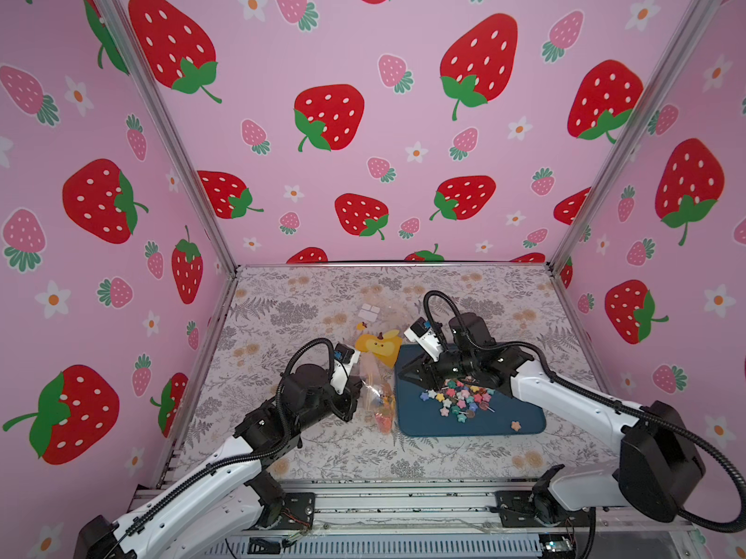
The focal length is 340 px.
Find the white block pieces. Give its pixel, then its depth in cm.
(367, 311), 106.9 cm
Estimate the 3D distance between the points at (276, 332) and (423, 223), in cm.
60.5
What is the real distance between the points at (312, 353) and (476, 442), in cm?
51.2
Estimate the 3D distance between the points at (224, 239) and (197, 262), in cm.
14.9
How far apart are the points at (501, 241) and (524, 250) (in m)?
0.102
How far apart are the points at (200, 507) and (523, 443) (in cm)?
72.2
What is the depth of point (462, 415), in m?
0.882
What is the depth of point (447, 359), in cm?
71.0
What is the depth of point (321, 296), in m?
1.162
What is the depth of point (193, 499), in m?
0.462
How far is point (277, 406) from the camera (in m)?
0.587
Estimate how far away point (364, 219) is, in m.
1.147
